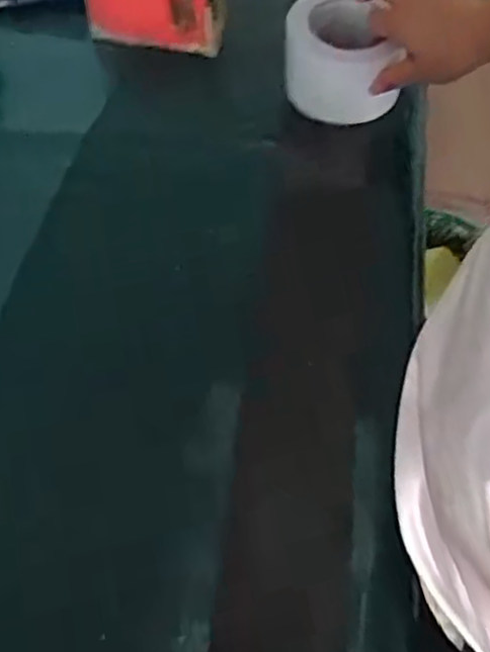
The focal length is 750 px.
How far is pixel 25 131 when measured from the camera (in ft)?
2.44

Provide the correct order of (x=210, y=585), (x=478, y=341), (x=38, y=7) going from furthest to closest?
(x=38, y=7) > (x=210, y=585) > (x=478, y=341)

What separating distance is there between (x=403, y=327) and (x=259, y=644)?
12.44 inches

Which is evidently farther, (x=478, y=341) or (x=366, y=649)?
(x=366, y=649)

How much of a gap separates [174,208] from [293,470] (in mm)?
272

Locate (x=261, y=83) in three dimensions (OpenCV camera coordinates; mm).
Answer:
(17, -250, 750)

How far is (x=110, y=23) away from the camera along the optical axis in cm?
75.5

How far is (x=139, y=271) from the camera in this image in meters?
0.69

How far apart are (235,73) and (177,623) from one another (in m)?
0.53

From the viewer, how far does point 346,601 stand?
0.71m

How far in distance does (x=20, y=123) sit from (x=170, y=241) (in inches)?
7.78

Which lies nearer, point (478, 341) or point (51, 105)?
point (478, 341)

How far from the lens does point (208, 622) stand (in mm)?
702

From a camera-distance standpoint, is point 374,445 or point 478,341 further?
point 374,445

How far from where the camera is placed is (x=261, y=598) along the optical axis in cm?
71.0

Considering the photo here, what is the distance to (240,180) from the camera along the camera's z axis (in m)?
0.72

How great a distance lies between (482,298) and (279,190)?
389mm

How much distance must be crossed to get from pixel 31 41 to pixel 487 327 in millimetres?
621

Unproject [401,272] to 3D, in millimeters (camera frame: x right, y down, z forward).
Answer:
(153, -53, 722)

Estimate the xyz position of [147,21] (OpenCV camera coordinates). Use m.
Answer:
(-0.100, -0.311, 0.746)

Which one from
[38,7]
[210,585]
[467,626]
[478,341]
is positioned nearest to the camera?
[478,341]

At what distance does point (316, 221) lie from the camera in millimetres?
713

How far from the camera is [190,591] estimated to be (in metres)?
0.70
